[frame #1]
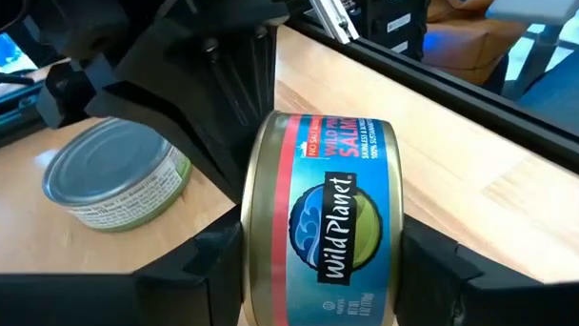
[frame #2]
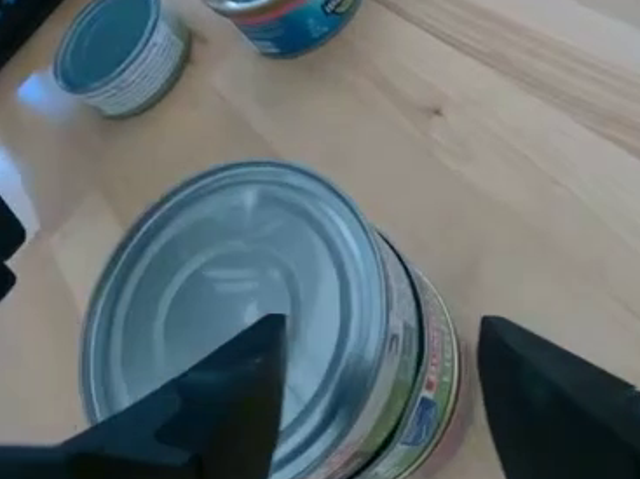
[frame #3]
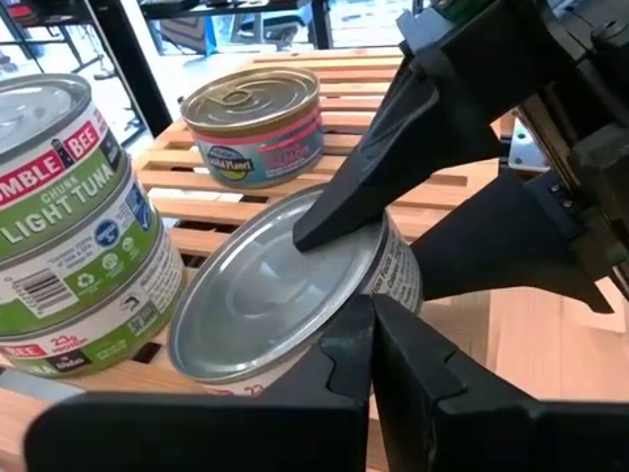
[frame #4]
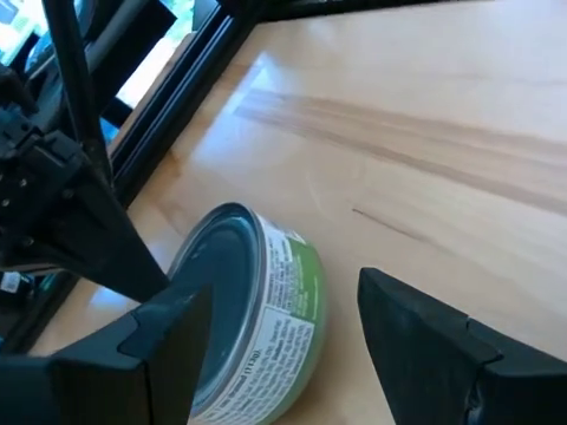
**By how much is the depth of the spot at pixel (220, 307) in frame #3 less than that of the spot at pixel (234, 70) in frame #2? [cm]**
18 centimeters

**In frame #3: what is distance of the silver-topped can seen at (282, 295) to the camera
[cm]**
13 centimeters

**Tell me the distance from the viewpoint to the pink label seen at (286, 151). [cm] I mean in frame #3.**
25 centimeters

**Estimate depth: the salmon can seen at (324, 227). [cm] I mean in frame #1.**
8 centimeters

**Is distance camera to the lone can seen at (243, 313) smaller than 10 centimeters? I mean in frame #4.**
no

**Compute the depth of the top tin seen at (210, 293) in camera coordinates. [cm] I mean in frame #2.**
13 centimeters

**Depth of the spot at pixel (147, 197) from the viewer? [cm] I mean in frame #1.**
18 centimeters

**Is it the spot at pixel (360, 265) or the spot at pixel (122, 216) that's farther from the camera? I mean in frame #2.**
the spot at pixel (122, 216)

